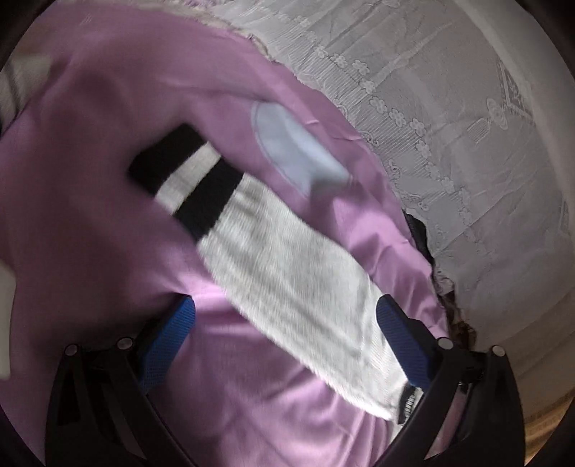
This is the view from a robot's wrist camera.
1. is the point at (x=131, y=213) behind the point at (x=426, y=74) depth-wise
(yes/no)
No.
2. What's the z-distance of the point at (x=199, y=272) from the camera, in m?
0.106
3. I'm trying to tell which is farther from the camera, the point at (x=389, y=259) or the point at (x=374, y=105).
point at (x=374, y=105)
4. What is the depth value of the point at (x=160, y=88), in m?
0.131
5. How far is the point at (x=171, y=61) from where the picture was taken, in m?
0.151
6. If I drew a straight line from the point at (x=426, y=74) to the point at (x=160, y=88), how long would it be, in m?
0.600
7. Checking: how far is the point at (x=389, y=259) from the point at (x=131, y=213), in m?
0.347
